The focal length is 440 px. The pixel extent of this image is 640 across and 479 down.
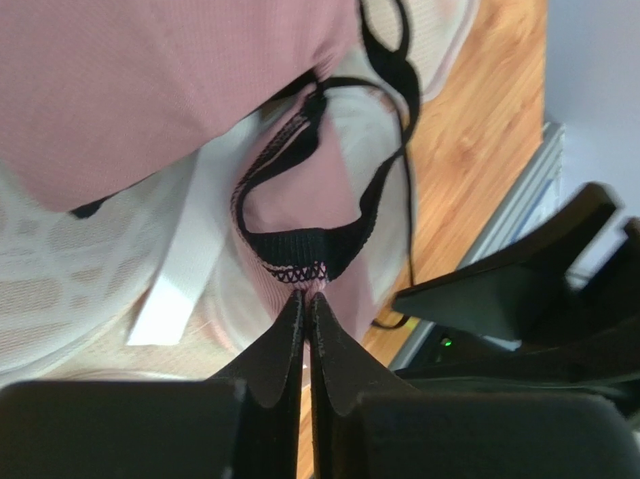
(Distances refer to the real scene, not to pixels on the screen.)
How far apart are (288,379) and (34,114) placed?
10.2cm

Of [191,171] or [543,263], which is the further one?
[543,263]

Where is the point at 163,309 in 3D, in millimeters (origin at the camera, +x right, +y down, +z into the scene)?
(-69, 31, 191)

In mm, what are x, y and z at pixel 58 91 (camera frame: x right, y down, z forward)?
(-72, -41, 119)

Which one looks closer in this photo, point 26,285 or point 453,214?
point 26,285

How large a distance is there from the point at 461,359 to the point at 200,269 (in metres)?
0.321

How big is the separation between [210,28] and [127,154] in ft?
0.154

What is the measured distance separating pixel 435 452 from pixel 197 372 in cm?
21.3

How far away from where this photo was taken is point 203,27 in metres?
0.133

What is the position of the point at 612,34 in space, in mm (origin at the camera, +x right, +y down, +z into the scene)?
(274, -192, 417)

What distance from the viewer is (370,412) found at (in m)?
0.033

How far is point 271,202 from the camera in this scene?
16.6 centimetres

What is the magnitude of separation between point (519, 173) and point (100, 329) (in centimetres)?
45.8

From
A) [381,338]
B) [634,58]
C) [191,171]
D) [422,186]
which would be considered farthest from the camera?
[634,58]

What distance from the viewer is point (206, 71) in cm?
14.0

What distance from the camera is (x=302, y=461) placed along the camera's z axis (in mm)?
68

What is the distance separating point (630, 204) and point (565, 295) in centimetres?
45.7

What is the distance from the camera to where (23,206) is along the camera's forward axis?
5.45 inches

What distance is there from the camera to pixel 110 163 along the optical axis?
134 millimetres

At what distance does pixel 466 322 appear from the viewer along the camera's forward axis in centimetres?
24.1

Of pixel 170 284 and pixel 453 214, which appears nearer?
pixel 170 284

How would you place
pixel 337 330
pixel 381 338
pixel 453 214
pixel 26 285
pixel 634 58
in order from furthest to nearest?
pixel 634 58
pixel 453 214
pixel 381 338
pixel 26 285
pixel 337 330

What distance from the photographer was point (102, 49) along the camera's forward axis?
0.392 ft
